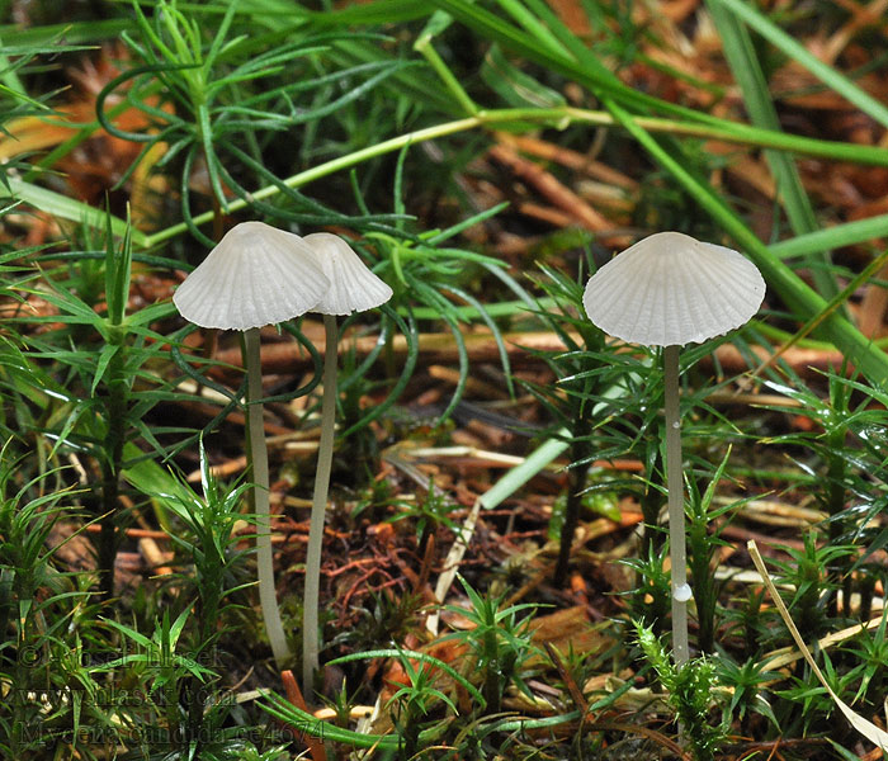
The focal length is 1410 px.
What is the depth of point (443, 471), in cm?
17.0
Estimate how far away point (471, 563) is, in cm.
15.5
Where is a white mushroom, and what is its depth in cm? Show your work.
Location: (333, 305)
Edges: (306, 693), (344, 244)
Size in pixels = √((344 − 306)² + (693 − 244)²) = 451 px
Actual size ≈ 4.1 cm
Depth = focal length × actual size ÷ size in pixels = 1410 × 4.1 ÷ 451 = 12.8 cm
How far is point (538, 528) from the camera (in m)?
0.166
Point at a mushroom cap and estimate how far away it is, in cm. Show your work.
Location: (674, 292)
Edges: (582, 298), (764, 284)
Size in pixels = √((764 − 582)² + (298 − 284)²) = 183 px
Actual size ≈ 1.5 cm
Depth = focal length × actual size ÷ size in pixels = 1410 × 1.5 ÷ 183 = 11.6 cm
